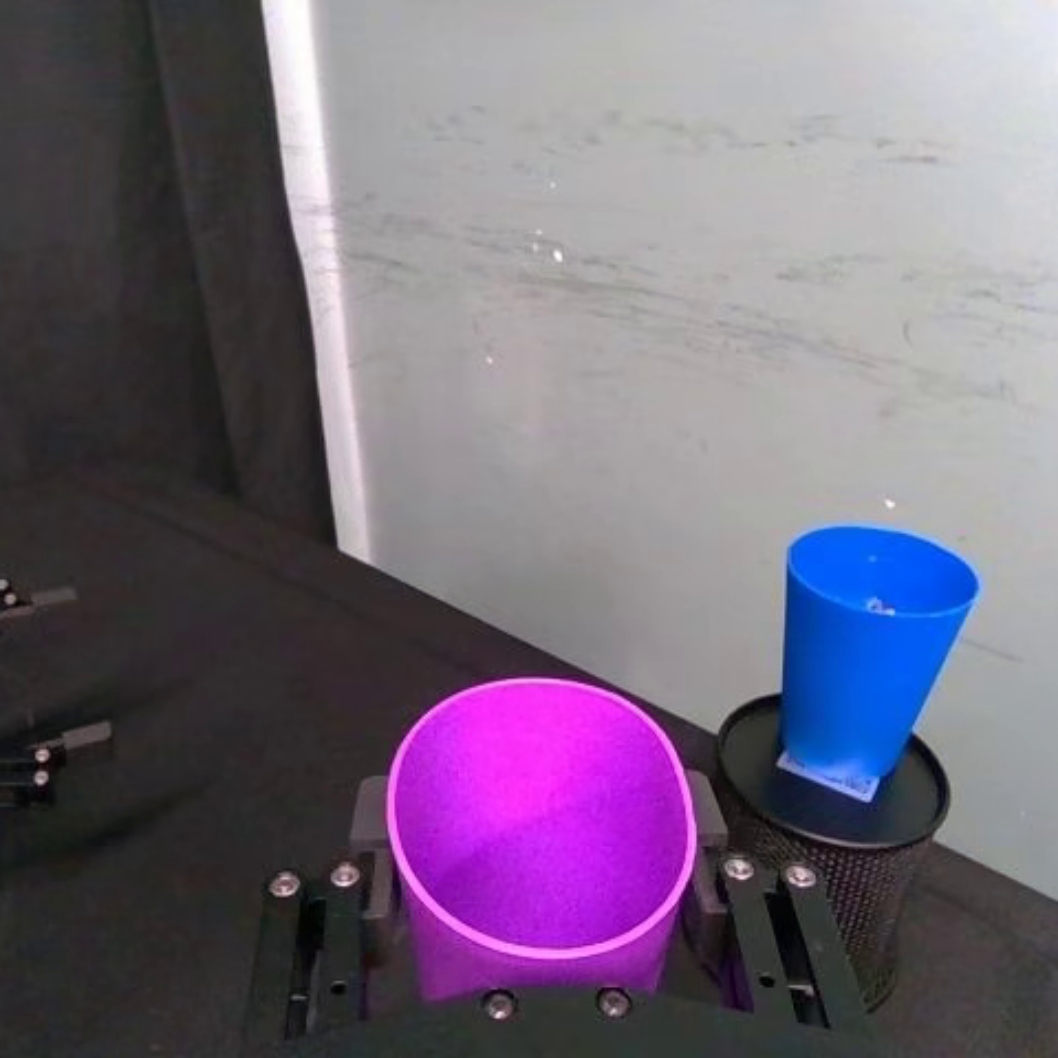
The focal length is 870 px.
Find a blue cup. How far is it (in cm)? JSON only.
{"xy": [876, 651], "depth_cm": 28.7}
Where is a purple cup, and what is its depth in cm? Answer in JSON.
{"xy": [543, 832], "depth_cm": 17.4}
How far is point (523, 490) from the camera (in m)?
0.92
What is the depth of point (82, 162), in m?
0.75
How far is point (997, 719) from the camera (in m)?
0.64
